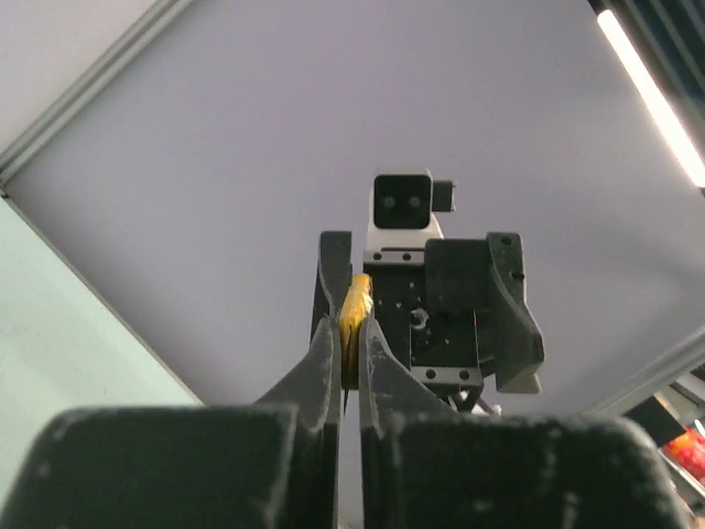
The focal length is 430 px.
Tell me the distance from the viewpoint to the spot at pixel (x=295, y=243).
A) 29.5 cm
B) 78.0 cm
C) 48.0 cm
B

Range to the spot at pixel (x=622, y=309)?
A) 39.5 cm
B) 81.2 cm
B

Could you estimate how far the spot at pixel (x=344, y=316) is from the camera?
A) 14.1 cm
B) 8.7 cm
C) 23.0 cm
A

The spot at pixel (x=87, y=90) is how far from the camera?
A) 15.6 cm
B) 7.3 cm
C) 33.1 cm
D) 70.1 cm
D

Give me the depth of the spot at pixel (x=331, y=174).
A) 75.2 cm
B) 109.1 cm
A

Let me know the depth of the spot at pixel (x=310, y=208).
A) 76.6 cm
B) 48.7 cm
A

